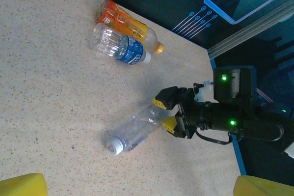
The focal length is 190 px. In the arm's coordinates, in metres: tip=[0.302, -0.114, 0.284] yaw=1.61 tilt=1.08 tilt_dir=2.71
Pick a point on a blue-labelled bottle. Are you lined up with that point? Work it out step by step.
Blue-labelled bottle: pixel (119, 45)
Spot straight below the gripper: (25, 195)
Gap right in the picture ≈ 0.113 m
Gap up in the picture ≈ 0.319 m
Picture right, in the arm's axes = (cos(yaw), sin(yaw)) = (cos(1.61), sin(1.61)) = (-0.039, 0.999)
Picture up, in the arm's axes = (-sin(yaw), cos(yaw)) = (-0.999, -0.039)
Move = gap right × picture right + gap up × picture up = 0.113 × (-0.039, 0.999) + 0.319 × (-0.999, -0.039) = (-0.323, 0.100) m
Goal = tip + move = (0.302, -0.114) + (-0.323, 0.100) = (-0.021, -0.014) m
Length of the move = √((-0.323)² + 0.100²) = 0.338 m
Lined up (within 0.02 m)? 0.338 ≥ 0.02, so no
